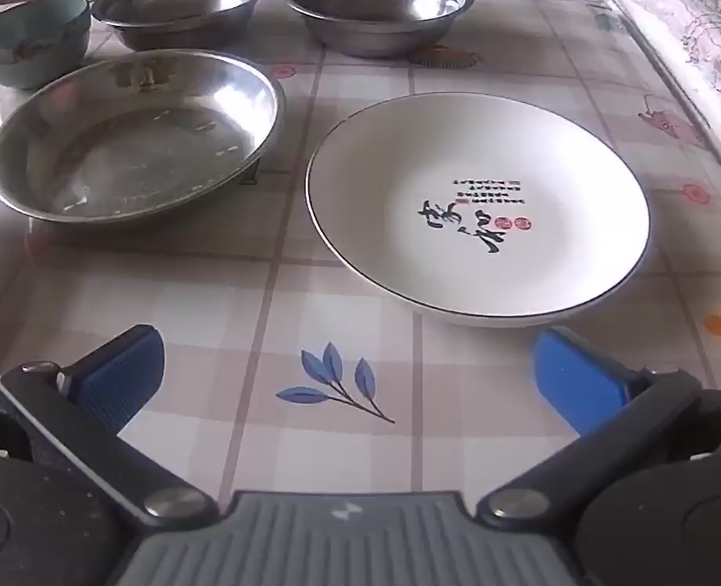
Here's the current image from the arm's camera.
| pixel of the table | x=339, y=314 |
| point x=433, y=398–point x=591, y=363 distance | 0.14 m |
| point x=705, y=367 compared to point x=282, y=105, nearer | point x=705, y=367 |
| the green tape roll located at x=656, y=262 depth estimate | no green tape roll visible |
